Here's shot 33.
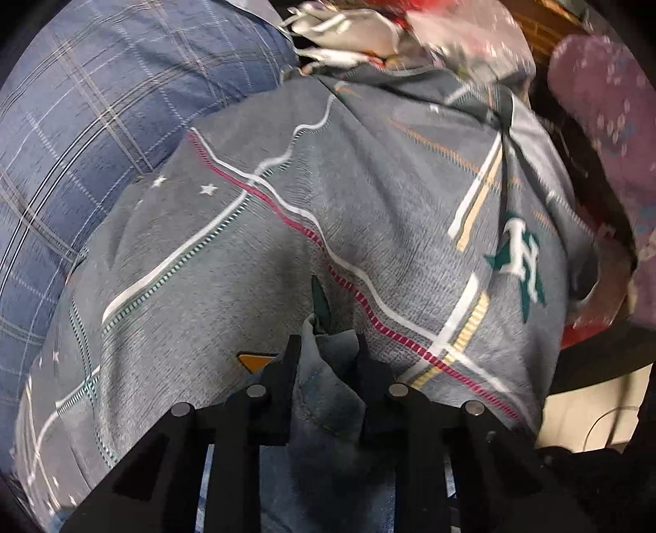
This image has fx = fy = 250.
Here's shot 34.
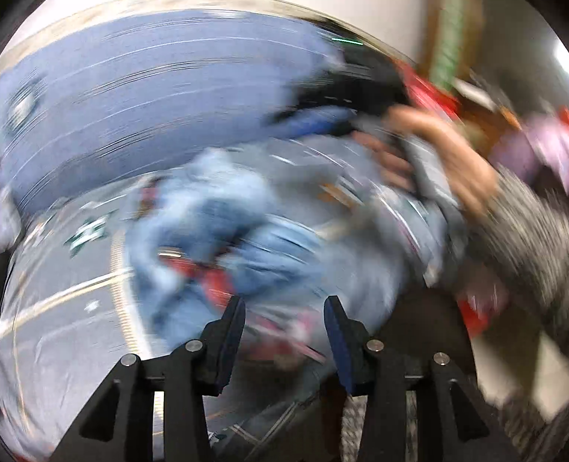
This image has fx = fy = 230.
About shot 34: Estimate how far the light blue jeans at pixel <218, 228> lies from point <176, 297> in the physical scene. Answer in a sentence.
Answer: Taking depth into account, point <176, 297> and the light blue jeans at pixel <218, 228> are 0.072 m apart.
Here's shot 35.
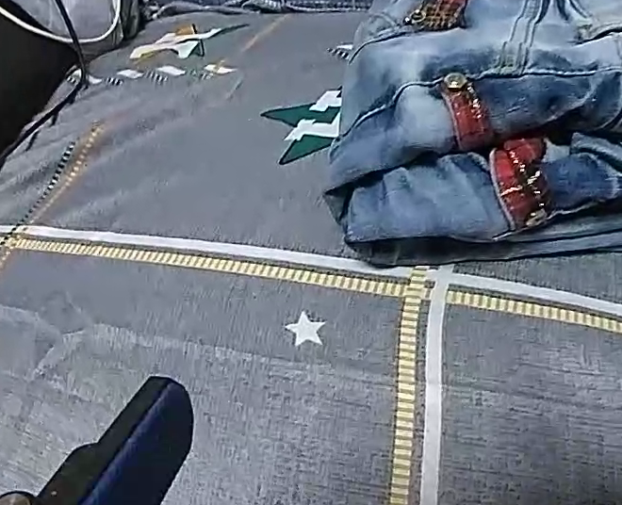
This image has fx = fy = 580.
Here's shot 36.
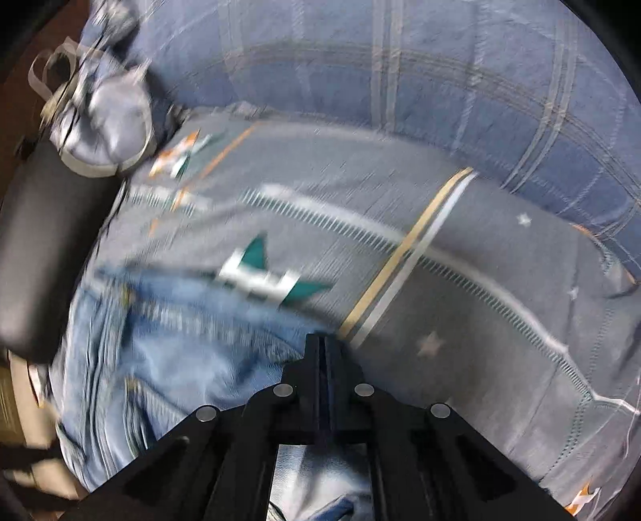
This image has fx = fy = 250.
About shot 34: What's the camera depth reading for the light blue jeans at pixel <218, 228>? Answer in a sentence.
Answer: The scene depth at the light blue jeans at pixel <218, 228> is 0.199 m.
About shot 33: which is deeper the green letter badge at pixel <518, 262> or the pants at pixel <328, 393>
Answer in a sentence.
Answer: Comparing the pants at pixel <328, 393> and the green letter badge at pixel <518, 262>, the more distant object is the green letter badge.
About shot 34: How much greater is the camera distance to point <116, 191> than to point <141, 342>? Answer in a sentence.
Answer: The difference in camera distance, point <116, 191> minus point <141, 342>, is 0.197 m.
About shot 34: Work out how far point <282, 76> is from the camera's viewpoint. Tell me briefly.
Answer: The camera is separated from point <282, 76> by 0.576 m.
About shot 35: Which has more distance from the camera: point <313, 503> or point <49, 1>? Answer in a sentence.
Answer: Depth comparison of point <49, 1> and point <313, 503>: the farther is point <49, 1>.
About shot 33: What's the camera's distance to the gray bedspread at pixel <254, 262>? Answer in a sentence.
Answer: From the lens, the gray bedspread at pixel <254, 262> is about 0.161 m away.
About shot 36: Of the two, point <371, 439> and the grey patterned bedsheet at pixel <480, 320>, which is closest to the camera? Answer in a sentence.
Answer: The nearer to the camera, of point <371, 439> and the grey patterned bedsheet at pixel <480, 320>, is point <371, 439>.
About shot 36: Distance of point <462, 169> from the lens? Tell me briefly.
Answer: The depth of point <462, 169> is 0.164 m.
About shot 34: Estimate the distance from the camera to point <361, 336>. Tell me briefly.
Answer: The z-distance from the camera to point <361, 336> is 0.083 m.
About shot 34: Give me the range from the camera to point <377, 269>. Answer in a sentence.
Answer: The estimated depth of point <377, 269> from the camera is 0.312 m.
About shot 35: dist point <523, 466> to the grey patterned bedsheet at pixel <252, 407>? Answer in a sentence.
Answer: The grey patterned bedsheet at pixel <252, 407> lies at a distance from point <523, 466> of about 0.111 m.
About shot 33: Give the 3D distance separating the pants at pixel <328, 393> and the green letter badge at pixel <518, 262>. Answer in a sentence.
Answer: The distance of the pants at pixel <328, 393> from the green letter badge at pixel <518, 262> is about 0.171 m.
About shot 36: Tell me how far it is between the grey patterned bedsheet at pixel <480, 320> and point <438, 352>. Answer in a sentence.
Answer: The Euclidean distance from the grey patterned bedsheet at pixel <480, 320> to point <438, 352> measures 0.033 m.
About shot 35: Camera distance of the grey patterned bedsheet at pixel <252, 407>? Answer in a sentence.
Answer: The camera is separated from the grey patterned bedsheet at pixel <252, 407> by 0.235 m.
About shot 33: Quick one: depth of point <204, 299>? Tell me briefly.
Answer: In camera coordinates, point <204, 299> has a depth of 0.151 m.
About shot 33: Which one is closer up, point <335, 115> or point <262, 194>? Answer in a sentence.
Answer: When point <335, 115> and point <262, 194> are compared by distance to the camera, the closer is point <262, 194>.
